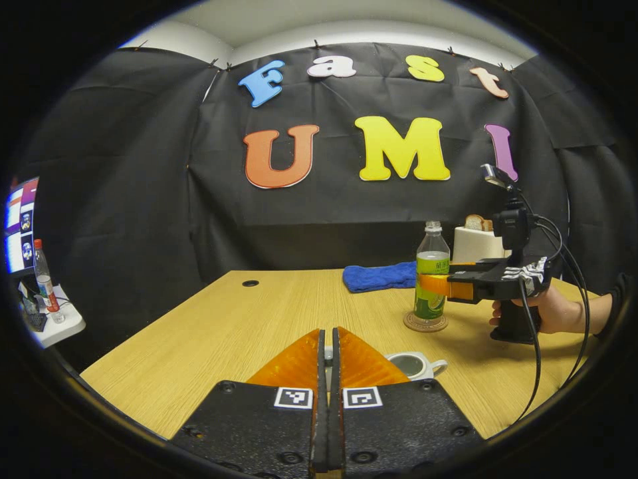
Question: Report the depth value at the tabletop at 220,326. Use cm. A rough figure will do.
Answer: 36 centimeters

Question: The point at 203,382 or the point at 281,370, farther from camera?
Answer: the point at 203,382

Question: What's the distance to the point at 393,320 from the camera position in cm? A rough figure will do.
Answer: 37 centimeters

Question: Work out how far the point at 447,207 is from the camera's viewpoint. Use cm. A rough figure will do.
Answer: 66 centimeters

